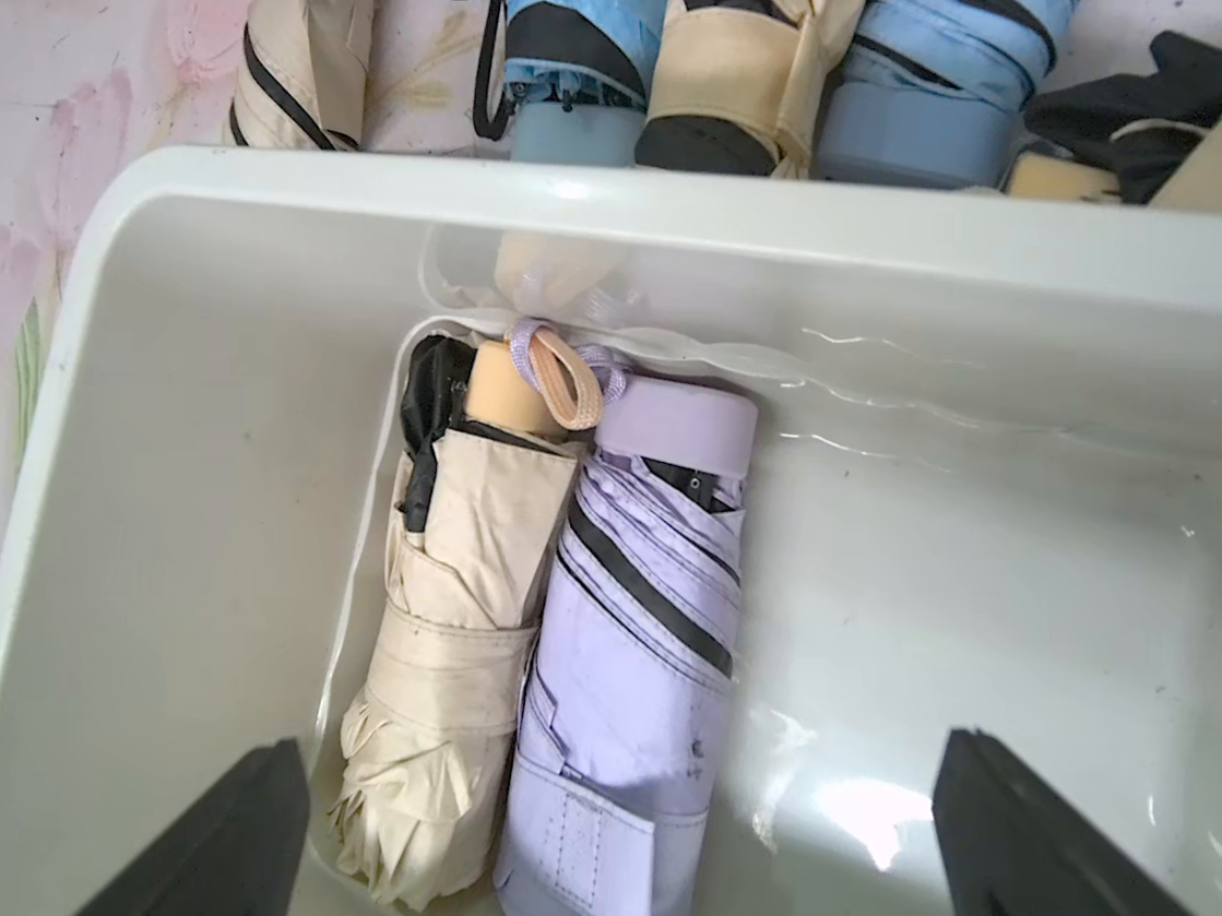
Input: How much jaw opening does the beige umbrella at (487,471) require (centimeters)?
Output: 4.8 cm
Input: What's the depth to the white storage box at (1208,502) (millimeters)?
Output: 197 mm
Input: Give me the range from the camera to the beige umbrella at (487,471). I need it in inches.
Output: 8.8 in
